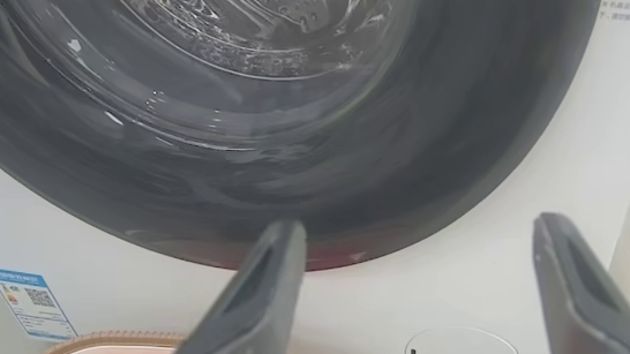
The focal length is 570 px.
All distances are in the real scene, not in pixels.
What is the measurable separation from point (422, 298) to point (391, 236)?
0.10 m

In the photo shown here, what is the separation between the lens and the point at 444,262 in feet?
1.40

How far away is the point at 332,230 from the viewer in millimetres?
406

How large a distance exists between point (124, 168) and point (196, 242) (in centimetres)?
8.0

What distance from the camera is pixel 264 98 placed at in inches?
17.79

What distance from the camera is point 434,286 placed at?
0.45 metres

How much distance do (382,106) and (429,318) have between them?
0.702ft

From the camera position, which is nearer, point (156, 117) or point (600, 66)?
point (600, 66)

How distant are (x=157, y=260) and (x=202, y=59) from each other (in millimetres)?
173

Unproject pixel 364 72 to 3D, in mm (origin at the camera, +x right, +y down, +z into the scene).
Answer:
(31, -67, 362)

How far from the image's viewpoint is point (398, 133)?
34.9 cm

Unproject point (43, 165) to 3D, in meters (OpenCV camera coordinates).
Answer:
(-0.193, -0.008, 0.442)

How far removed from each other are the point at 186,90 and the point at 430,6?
23.3 centimetres

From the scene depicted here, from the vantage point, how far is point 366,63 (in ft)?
1.19

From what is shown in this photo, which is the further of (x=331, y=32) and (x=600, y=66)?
(x=331, y=32)

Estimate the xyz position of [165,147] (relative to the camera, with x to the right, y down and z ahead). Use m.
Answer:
(-0.113, -0.023, 0.461)

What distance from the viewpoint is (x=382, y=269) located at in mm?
450

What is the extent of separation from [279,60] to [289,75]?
0.02m

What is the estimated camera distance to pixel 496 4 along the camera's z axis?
0.905 feet

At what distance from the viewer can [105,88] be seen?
17.98 inches

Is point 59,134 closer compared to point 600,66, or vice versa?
point 600,66
